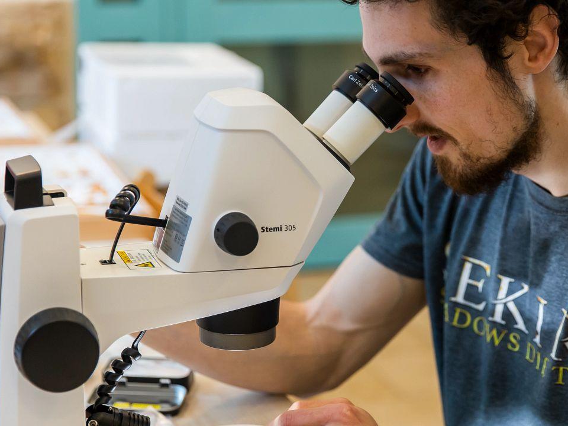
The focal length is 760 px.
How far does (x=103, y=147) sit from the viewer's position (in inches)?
99.4

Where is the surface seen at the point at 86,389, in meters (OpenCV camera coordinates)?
(-0.28, 0.25, 1.07)

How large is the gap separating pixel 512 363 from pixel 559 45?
0.49m

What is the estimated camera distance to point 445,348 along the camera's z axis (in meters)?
1.32

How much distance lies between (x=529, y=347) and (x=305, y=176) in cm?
61

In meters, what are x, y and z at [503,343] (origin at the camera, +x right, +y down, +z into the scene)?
(0.35, 0.21, 1.21)

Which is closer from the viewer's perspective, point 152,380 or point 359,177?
point 152,380

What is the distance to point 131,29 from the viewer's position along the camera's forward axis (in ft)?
10.7

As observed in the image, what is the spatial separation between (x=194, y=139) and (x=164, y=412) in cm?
44

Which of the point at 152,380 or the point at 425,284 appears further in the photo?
the point at 425,284

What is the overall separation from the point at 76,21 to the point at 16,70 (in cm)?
62

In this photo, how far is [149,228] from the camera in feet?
5.57

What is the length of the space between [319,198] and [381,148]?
318 cm

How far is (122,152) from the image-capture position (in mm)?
2410

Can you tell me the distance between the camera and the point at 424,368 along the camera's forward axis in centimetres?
282

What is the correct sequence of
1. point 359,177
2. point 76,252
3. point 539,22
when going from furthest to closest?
point 359,177
point 539,22
point 76,252

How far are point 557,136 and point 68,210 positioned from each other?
0.74 metres

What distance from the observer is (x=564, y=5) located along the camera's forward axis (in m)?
1.04

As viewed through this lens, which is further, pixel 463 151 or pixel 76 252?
pixel 463 151

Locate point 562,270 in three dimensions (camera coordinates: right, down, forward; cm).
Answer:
(41, 9, 112)

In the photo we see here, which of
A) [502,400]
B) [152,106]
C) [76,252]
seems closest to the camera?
[76,252]

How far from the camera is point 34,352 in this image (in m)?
0.67

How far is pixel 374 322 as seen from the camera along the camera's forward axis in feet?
4.28
